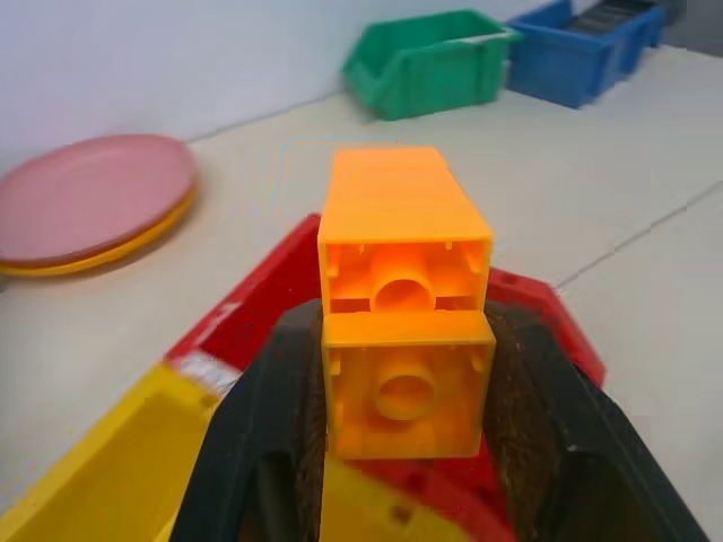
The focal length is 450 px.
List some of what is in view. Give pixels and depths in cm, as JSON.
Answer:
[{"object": "block", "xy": [406, 305], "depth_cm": 8.5}]

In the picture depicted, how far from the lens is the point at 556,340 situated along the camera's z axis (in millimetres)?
73

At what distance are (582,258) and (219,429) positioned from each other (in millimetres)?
346

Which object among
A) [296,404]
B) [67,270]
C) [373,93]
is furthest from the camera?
[373,93]

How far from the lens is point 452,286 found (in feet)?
0.280

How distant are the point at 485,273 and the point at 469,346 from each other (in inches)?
0.54

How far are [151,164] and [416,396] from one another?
450mm

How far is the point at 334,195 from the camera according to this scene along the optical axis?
10.2 cm

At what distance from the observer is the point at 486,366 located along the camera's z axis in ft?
0.260

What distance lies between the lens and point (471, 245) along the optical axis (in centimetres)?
8.3

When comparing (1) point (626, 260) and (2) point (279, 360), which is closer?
(2) point (279, 360)

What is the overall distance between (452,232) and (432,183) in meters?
0.029

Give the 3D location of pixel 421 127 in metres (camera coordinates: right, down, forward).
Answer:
(0.072, -0.175, 0.533)

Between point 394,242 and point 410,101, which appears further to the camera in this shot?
point 410,101

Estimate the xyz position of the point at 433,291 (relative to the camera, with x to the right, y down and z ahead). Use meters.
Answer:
(0.013, 0.003, 0.081)

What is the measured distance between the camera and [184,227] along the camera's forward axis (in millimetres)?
398

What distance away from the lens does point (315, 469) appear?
0.230ft

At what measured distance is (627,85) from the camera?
1.934ft
